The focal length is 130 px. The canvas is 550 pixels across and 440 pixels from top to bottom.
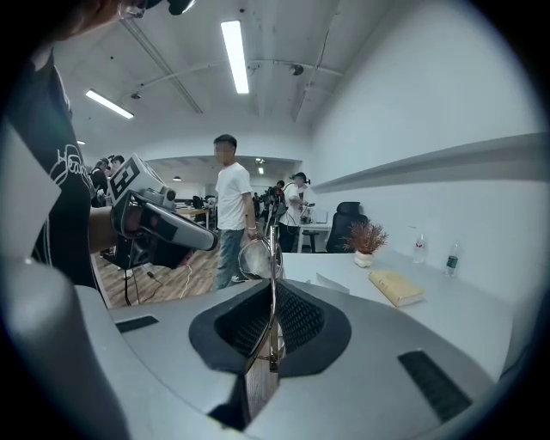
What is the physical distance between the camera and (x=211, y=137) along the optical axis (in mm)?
2694

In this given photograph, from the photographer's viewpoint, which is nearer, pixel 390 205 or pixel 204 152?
pixel 390 205

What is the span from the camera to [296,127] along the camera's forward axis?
2.788 m

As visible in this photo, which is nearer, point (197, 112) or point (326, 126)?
point (326, 126)

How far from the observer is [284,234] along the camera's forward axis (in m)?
1.978

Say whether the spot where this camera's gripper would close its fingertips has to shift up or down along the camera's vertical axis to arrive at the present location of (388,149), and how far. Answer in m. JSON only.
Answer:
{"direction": "up", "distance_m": 0.621}

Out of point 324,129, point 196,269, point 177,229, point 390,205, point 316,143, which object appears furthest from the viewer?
point 316,143

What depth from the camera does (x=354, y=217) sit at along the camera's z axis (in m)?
1.374

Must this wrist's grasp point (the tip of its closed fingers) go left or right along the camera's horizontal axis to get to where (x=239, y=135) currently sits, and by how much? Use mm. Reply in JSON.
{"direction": "left", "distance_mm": 815}

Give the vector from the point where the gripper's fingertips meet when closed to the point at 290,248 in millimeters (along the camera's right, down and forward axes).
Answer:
(276, 446, 1914)

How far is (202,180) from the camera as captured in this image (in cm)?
424.7

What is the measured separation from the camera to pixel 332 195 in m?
2.115

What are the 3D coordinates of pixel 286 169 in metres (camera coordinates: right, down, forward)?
(0.455, -1.716, 4.499)

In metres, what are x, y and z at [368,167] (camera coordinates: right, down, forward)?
(0.931, -0.497, 1.073)

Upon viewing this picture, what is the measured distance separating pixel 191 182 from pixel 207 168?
80.2 cm

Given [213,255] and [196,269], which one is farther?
[213,255]

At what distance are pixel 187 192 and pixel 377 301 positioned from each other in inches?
213.38

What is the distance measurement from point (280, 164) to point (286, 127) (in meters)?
1.714

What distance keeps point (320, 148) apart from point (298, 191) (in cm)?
110.2

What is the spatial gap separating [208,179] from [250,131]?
244.1 cm

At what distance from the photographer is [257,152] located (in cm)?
283.7

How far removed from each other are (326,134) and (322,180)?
2.720 ft

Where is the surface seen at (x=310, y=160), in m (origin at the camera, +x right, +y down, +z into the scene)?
(0.863, -1.345, 2.852)

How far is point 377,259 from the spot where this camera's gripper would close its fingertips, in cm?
96.5

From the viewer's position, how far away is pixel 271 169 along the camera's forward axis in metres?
4.575

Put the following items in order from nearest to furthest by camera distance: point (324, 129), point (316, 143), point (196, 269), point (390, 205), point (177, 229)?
point (177, 229)
point (390, 205)
point (196, 269)
point (324, 129)
point (316, 143)

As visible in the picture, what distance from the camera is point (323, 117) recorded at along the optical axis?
80.97 inches
